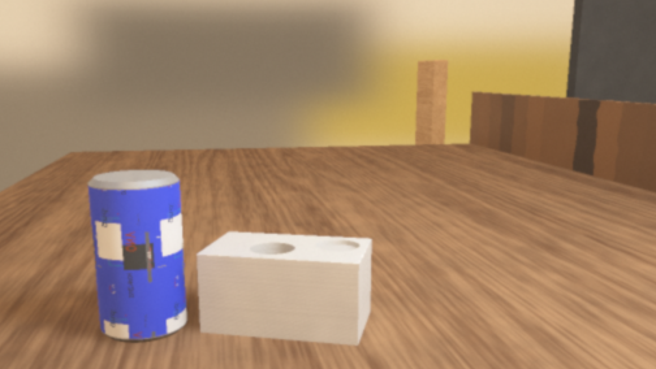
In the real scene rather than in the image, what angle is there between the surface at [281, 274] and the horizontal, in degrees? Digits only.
90
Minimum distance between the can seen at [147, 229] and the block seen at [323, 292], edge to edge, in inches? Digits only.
0.5
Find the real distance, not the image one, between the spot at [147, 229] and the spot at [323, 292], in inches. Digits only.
5.3
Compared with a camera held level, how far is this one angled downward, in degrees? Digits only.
10
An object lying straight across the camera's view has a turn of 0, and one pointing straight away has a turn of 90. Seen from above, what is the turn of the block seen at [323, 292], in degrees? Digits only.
11
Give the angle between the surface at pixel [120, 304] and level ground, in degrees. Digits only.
90
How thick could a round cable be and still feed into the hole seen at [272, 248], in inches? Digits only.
1.4
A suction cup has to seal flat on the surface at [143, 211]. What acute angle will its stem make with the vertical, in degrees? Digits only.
90
